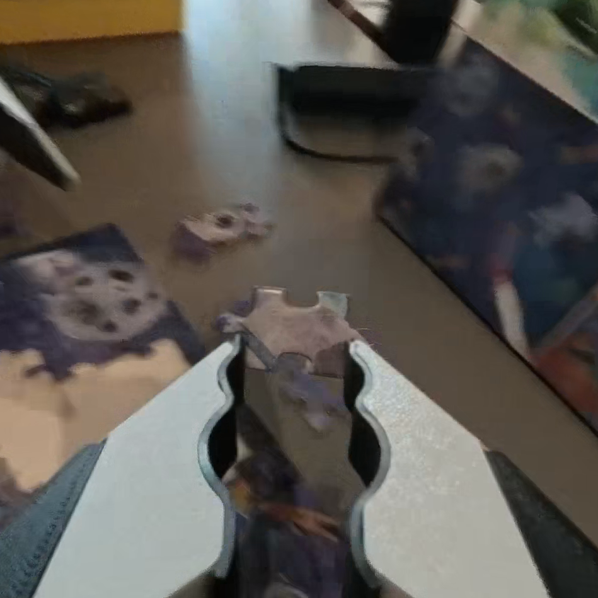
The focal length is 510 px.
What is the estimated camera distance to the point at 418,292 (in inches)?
12.75

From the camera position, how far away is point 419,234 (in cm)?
34.2

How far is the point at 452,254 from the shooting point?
0.324m

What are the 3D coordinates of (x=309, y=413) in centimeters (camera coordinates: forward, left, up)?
(25.4, -0.5, -6.0)

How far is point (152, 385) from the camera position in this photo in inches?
9.97

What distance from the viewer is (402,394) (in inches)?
4.18

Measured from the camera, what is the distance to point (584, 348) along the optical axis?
0.878 feet

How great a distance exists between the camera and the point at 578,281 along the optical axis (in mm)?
269

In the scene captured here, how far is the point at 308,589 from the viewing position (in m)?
0.194

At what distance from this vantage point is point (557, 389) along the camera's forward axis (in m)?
0.279
